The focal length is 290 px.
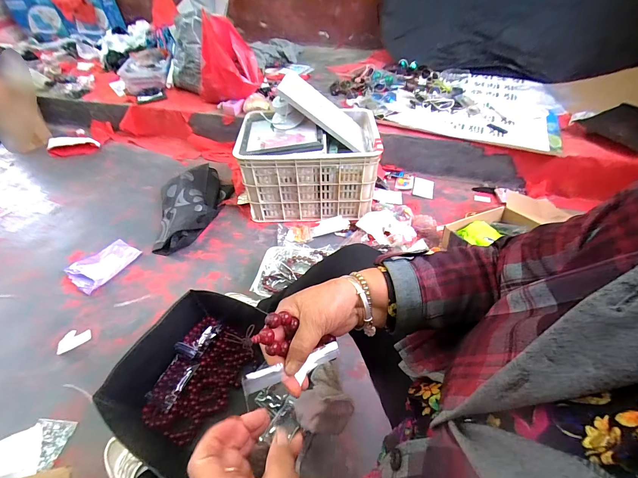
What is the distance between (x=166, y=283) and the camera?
97.5cm

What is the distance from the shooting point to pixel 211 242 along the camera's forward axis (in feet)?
3.664

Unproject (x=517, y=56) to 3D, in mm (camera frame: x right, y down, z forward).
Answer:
(1106, -1019, 1611)

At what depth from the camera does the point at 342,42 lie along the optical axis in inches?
84.31

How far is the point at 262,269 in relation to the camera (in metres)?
0.878

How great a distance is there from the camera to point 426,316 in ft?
1.074

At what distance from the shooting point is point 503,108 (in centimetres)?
138.0

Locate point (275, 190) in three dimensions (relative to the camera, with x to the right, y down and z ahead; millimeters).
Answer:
(-162, -180, 1071)

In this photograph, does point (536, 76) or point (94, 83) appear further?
point (94, 83)

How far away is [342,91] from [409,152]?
574 mm

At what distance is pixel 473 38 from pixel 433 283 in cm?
187.0

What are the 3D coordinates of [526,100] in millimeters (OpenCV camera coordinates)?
(1012, -674, 1406)

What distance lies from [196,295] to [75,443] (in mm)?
415

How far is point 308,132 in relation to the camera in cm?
101.3

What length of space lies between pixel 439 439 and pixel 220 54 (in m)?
1.604

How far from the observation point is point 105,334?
0.855 m

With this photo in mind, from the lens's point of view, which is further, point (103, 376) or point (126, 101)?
point (126, 101)

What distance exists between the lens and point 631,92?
1368 mm

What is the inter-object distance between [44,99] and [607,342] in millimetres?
2679

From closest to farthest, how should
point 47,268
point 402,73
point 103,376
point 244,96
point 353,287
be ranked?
point 353,287 < point 103,376 < point 47,268 < point 244,96 < point 402,73

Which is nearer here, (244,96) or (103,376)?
(103,376)

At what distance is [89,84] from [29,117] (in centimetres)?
45.3

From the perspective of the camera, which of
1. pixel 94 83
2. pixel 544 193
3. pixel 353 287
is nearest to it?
pixel 353 287
